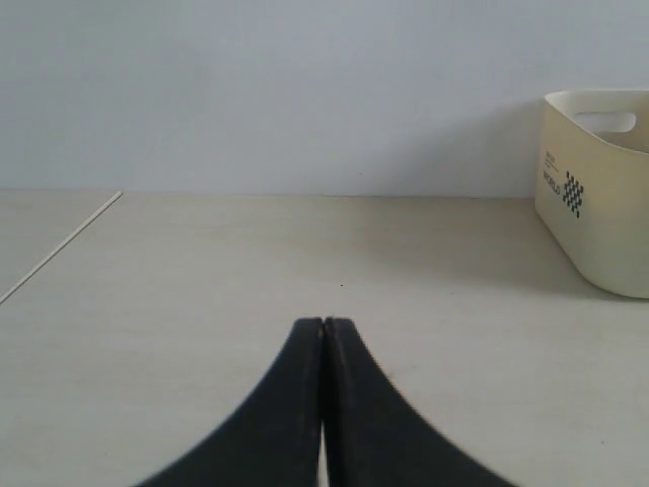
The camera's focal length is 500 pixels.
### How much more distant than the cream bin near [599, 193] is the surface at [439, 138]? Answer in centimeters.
Approximately 17.4 cm.

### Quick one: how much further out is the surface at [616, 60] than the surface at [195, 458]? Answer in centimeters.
Approximately 49.2 cm.

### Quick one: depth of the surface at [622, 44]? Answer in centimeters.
Approximately 54.7 cm.

